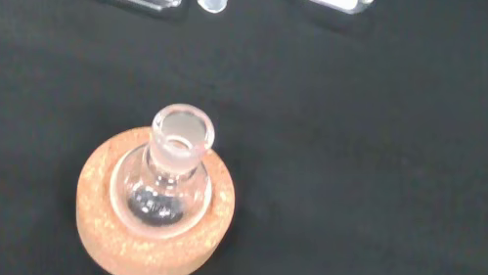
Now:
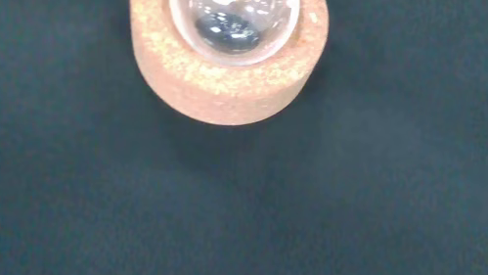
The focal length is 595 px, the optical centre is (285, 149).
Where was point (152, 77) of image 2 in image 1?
[93, 252]
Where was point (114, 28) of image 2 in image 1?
[61, 208]
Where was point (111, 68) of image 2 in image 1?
[58, 243]
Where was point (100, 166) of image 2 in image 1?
out of view
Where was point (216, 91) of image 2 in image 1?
[146, 262]
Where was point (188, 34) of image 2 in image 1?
[123, 216]
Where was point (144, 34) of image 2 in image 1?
[87, 220]
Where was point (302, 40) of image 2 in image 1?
[214, 215]
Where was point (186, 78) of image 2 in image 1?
[121, 253]
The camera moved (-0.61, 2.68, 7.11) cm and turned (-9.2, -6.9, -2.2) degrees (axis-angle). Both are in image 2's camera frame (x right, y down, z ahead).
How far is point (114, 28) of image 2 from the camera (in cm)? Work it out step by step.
In image 1: (61, 208)
Lens distortion: small
With the camera's turn undone = (61, 208) rotated by (9.2, 6.9, 2.2) degrees = (140, 105)
Disparity in y = 105 - 28 = 77 px
Pixels from centre = 105 - 149 = -44 px
Depth = (focal length * move down - pixels from centre * move ahead) / disparity = (595 * 2.68 - (-44) * 7.11) / 77 = (1594.6 - (-312.84)) / 77 = 1907.44 / 77 = 24.8 cm
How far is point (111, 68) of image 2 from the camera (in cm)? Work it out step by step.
In image 1: (58, 243)
Lens distortion: small
With the camera's turn undone = (58, 243) rotated by (9.2, 6.9, 2.2) degrees = (137, 138)
Disparity in y = 138 - 68 = 70 px
Pixels from centre = 138 - 149 = -11 px
Depth = (focal length * move down - pixels from centre * move ahead) / disparity = (595 * 2.68 - (-11) * 7.11) / 70 = (1594.6 - (-78.21)) / 70 = 1672.81 / 70 = 23.9 cm
